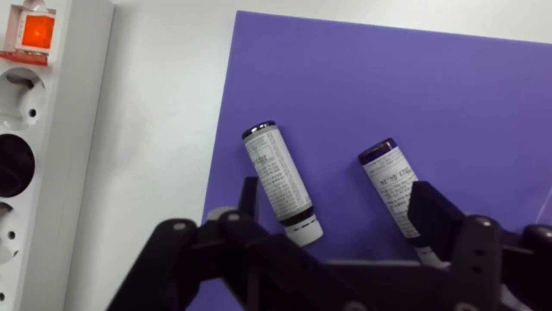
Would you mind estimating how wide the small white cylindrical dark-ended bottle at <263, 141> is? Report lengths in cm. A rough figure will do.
2 cm.
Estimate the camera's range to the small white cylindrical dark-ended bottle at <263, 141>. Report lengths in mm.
192 mm.
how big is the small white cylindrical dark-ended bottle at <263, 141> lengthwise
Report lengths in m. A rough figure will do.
0.08 m.
